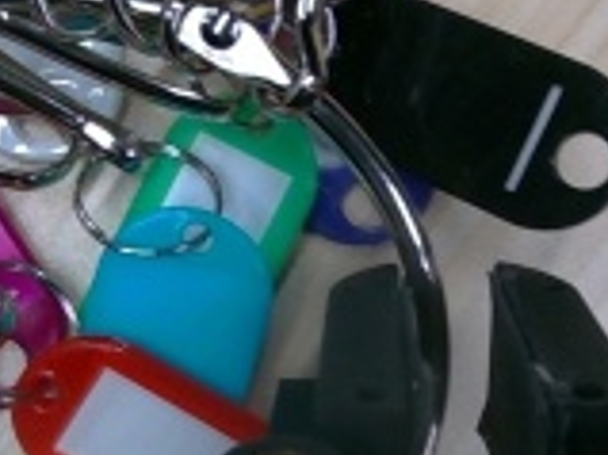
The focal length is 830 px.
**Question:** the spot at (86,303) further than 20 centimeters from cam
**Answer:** no

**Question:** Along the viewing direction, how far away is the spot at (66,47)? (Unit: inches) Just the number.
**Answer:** 3.8

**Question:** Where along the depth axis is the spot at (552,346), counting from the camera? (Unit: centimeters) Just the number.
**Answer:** 8.0

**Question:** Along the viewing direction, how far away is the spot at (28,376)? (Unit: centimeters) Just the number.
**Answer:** 10.5

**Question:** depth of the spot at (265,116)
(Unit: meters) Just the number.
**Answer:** 0.108

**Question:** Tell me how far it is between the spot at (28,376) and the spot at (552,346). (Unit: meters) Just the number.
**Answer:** 0.064

